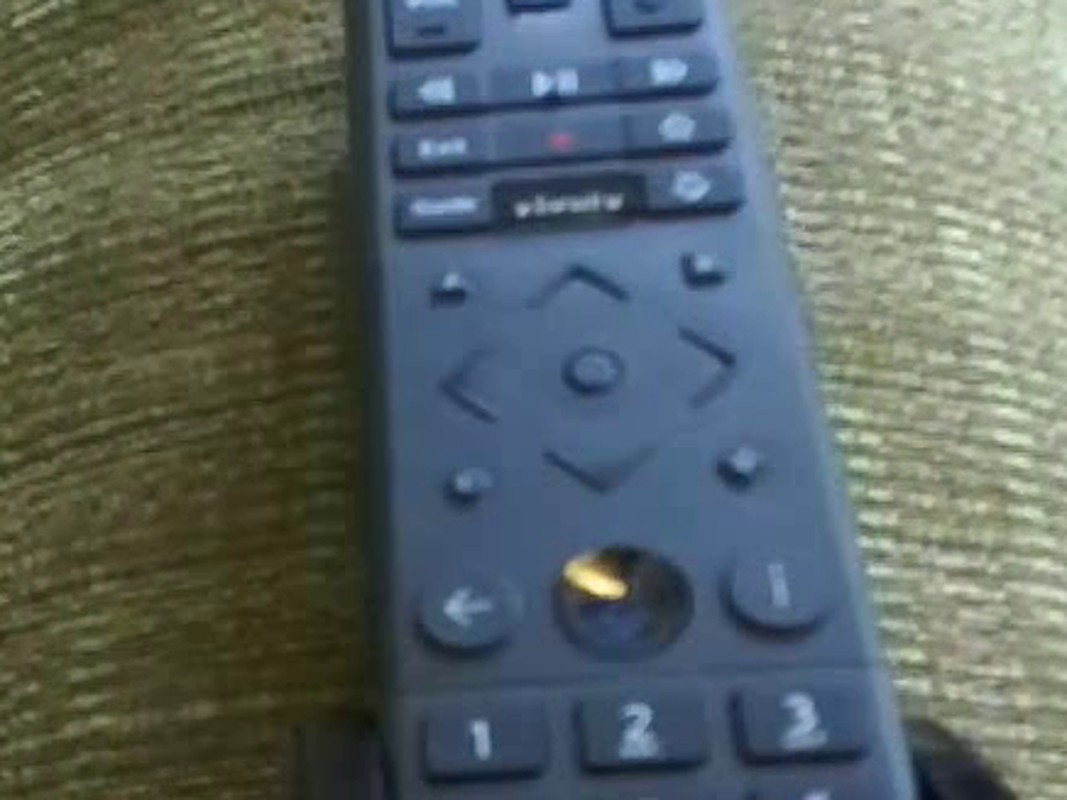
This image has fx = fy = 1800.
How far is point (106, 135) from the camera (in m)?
0.255
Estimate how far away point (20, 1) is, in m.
0.276
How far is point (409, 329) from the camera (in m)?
0.183
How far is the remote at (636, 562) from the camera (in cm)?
16.9
